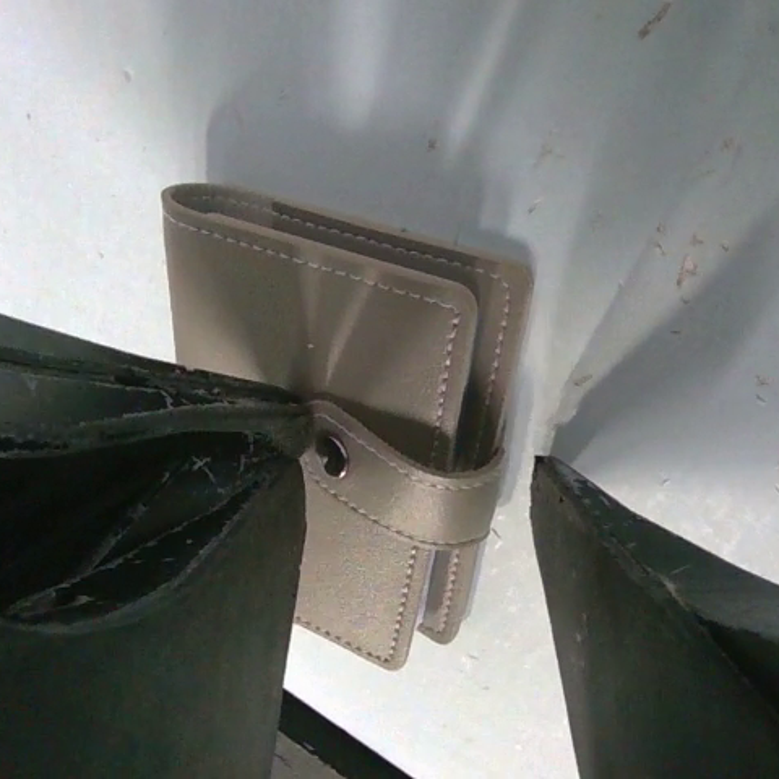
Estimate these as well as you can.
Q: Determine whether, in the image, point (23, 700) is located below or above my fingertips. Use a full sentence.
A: In the image, point (23, 700) is below the fingertips.
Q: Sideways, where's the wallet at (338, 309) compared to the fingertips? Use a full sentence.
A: I need to move sideways to line up with the wallet at (338, 309), and the move is 15 millimetres left.
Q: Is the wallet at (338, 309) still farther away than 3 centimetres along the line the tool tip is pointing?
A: No
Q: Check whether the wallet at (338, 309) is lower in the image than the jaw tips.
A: No.
